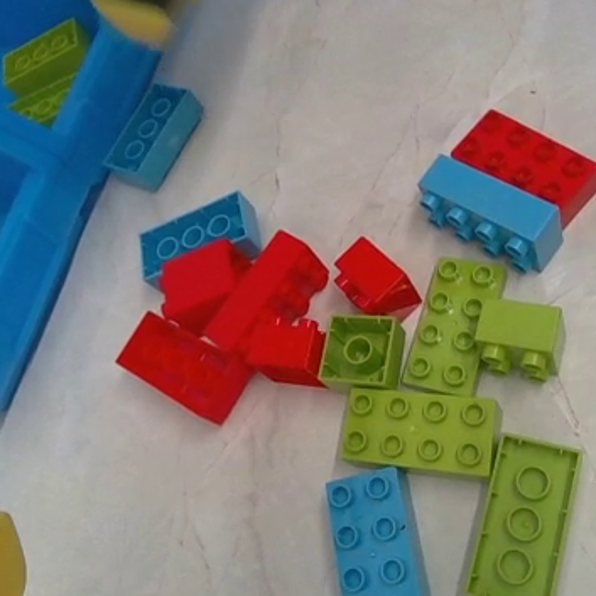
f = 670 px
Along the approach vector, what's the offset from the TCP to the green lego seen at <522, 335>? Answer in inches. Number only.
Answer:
6.3
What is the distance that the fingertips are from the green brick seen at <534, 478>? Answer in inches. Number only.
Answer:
7.3
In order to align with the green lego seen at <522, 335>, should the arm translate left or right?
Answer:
right
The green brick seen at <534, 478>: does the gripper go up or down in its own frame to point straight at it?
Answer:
down
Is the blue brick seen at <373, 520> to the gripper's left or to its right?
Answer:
right
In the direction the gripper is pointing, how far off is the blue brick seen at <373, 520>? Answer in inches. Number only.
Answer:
5.0
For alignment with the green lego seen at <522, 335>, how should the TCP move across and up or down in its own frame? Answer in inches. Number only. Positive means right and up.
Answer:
[2.7, -2.2]
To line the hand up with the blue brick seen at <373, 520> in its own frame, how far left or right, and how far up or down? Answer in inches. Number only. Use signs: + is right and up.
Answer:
[0.4, -4.8]
